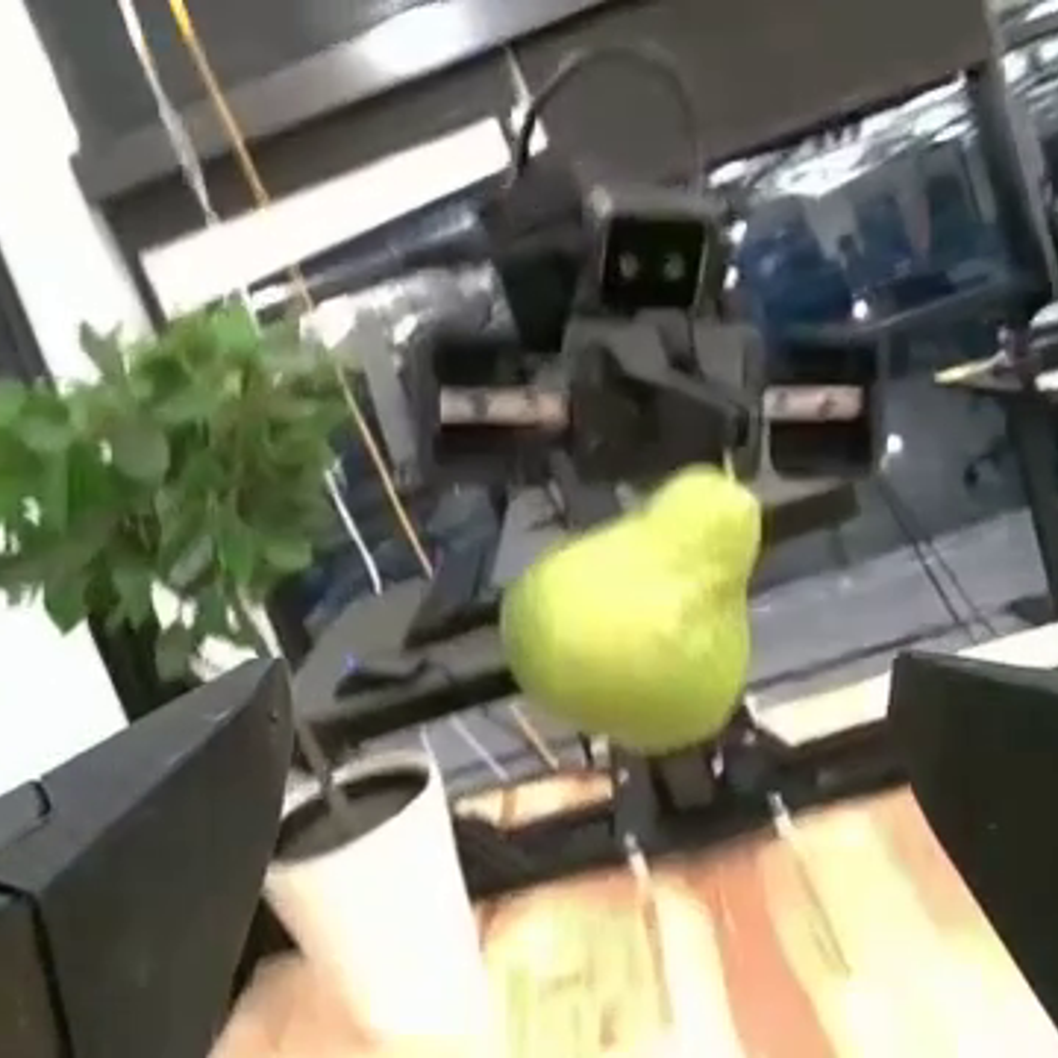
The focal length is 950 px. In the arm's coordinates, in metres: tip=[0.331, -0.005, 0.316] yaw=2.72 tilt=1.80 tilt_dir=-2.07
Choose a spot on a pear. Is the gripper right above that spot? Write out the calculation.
Pear: pixel (627, 603)
Where the gripper would land: below the image
Gap right in the image ≈ 0.017 m
Gap up in the image ≈ 0.168 m
Image right, in the arm's axes = (cos(yaw), sin(yaw)) = (cos(2.72), sin(2.72)) = (-0.912, 0.409)
Image up, in the arm's axes = (-sin(yaw), cos(yaw)) = (-0.409, -0.912)
Move = gap right × image right + gap up × image up = 0.017 × (-0.912, 0.409) + 0.168 × (-0.409, -0.912) = (-0.084, -0.146) m
New position = tip + move = (0.331, -0.005) + (-0.084, -0.146) = (0.247, -0.151) m
Distance to move = √((-0.084)² + (-0.146)²) = 0.168 m
Lined up (within 0.02 m)? 0.168 ≥ 0.02, so no
